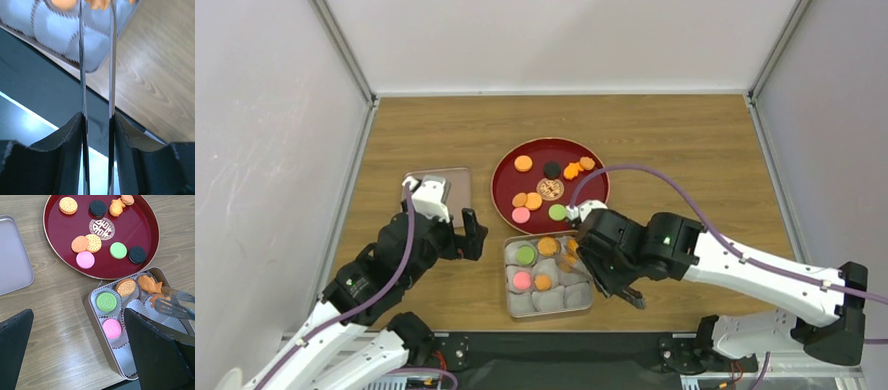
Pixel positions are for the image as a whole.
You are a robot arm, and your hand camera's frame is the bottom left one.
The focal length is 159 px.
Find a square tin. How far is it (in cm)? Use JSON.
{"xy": [91, 312], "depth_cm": 32.1}
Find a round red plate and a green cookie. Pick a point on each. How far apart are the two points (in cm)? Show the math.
Round red plate: pixel (58, 247), depth ≈ 37.7 cm
Green cookie: pixel (106, 301), depth ≈ 35.0 cm
Gap in the image plane ≈ 16.8 cm
Depth gap = 37.7 - 35.0 = 2.7 cm
Total distance = √(gap in the image plane² + depth gap²) = √(16.8² + 2.7²) = 17.0 cm
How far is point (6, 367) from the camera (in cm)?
9.6
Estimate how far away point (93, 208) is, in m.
0.41
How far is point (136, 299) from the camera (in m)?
0.35
